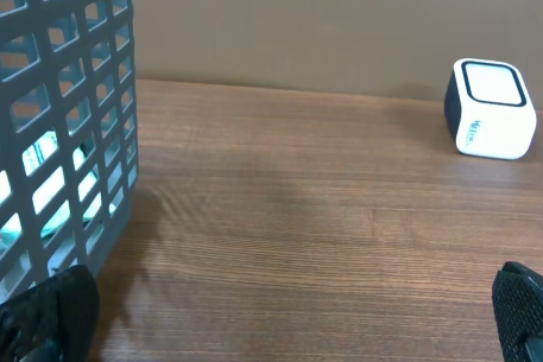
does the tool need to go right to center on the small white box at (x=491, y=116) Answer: yes
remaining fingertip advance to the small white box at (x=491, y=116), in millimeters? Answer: The approach-axis offset between the TCP and the small white box at (x=491, y=116) is 361 millimeters.
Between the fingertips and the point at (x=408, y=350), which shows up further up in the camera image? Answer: The fingertips are further up in the camera image.
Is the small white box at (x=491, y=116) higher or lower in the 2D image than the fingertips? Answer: In the 2D image, the small white box at (x=491, y=116) appears higher than the fingertips.
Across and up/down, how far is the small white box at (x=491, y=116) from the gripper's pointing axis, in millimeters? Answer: The in-plane displacement from the gripper axis to the small white box at (x=491, y=116) amounts to 231 millimeters to the right and 96 millimeters down.
